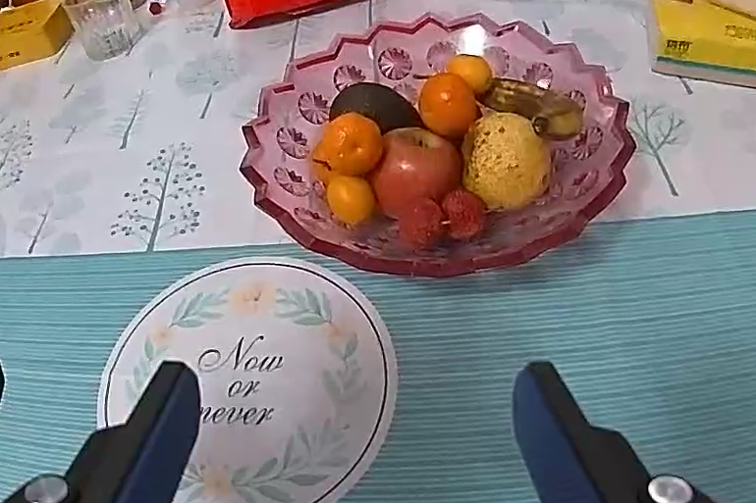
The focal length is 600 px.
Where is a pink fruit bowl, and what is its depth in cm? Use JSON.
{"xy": [394, 54], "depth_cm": 51.0}
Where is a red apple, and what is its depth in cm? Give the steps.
Location: (421, 165)
Opposite edges: (371, 183), (457, 148)
Size in pixels = √((457 - 371)² + (183 - 148)²) = 93 px
True size ≈ 6.4 cm
Depth = focal length · true size / size in pixels = 600 · 6.4 / 93 = 41.3 cm
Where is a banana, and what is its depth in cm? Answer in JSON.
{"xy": [558, 117], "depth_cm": 35.8}
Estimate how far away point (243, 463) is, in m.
0.339
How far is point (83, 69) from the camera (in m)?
0.687
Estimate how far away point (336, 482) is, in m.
0.324
